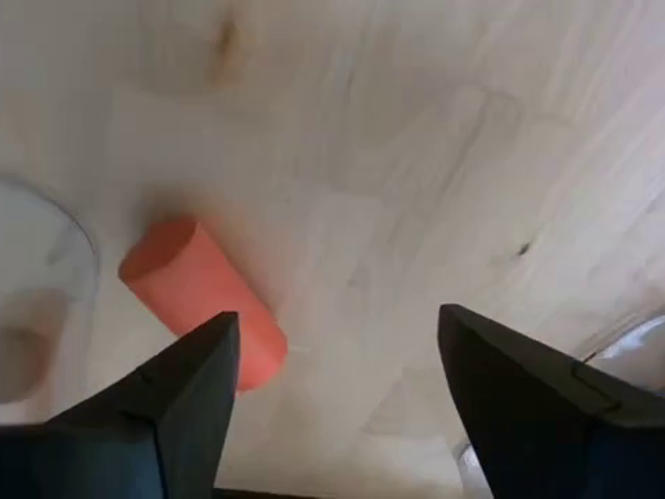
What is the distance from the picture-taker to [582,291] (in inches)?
7.79

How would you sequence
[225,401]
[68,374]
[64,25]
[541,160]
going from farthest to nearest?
[68,374] → [541,160] → [64,25] → [225,401]

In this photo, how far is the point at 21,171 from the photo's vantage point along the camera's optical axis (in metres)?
0.131

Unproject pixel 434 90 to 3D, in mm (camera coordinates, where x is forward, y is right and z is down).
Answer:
(138, 30, -48)

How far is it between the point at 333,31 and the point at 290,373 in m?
0.140

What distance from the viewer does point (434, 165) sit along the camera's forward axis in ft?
0.500

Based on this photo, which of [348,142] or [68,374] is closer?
[348,142]

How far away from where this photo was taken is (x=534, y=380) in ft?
0.241

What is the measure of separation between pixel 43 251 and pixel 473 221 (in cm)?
15.2

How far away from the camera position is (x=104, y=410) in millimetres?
58

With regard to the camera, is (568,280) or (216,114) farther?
(568,280)

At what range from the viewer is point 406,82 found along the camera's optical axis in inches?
5.32

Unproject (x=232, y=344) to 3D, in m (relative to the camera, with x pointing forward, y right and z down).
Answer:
(0.093, -0.021, 0.020)

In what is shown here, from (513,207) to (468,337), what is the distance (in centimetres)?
9.0

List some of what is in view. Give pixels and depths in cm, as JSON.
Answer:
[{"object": "orange-red cylinder block", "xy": [202, 302], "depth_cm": 14.1}]

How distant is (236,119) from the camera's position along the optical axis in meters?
0.133

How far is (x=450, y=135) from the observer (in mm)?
147

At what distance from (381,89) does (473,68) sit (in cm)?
2.7
